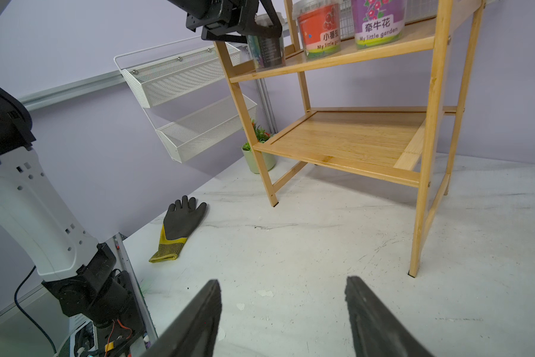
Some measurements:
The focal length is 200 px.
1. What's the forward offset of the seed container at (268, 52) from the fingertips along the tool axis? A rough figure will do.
30 centimetres.
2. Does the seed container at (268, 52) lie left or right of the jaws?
Left.
